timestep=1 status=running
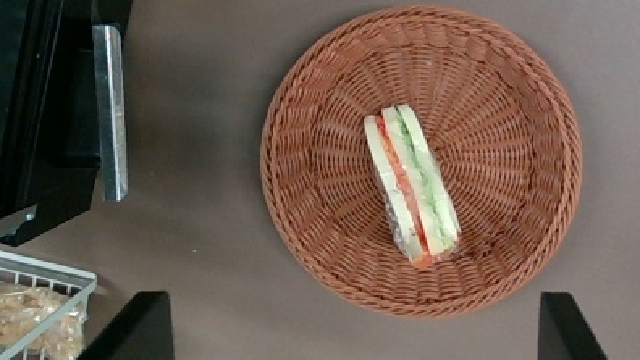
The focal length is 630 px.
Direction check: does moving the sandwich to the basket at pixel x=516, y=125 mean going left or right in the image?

right

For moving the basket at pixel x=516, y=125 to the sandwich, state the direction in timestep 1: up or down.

down

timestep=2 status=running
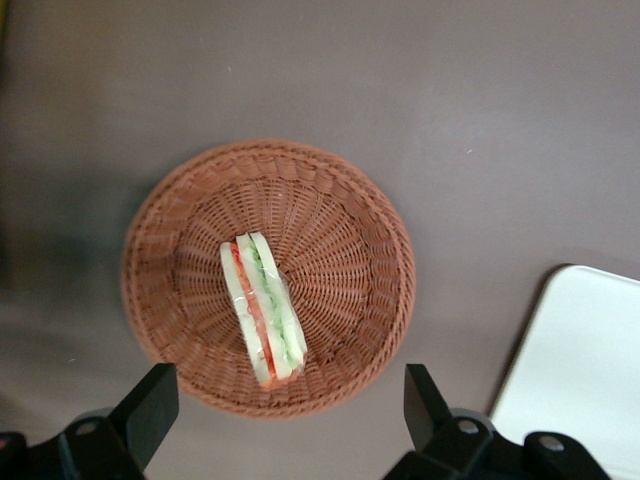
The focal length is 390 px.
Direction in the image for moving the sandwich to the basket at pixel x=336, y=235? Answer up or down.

up

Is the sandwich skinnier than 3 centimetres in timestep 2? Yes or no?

No.

